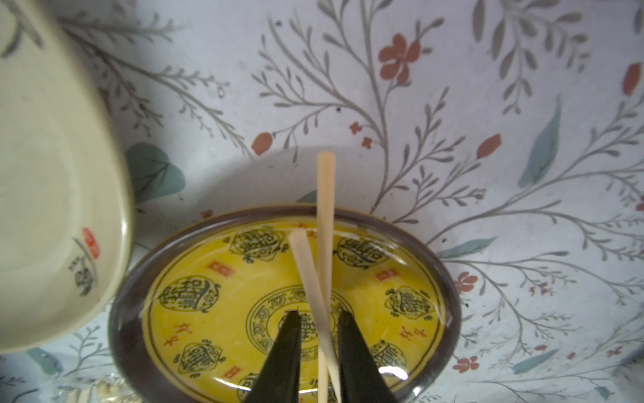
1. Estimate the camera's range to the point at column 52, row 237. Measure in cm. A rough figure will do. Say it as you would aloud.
eight centimetres
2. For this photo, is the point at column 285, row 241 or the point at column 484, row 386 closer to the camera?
the point at column 285, row 241
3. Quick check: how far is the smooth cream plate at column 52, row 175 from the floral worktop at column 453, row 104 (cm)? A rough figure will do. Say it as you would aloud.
fourteen centimetres
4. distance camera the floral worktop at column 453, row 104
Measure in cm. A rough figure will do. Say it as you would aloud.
eight centimetres
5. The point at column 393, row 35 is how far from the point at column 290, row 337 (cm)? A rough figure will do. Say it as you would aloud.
ten centimetres
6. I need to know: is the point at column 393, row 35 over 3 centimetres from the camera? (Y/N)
Y
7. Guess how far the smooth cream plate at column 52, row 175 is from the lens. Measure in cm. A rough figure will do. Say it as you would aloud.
seven centimetres
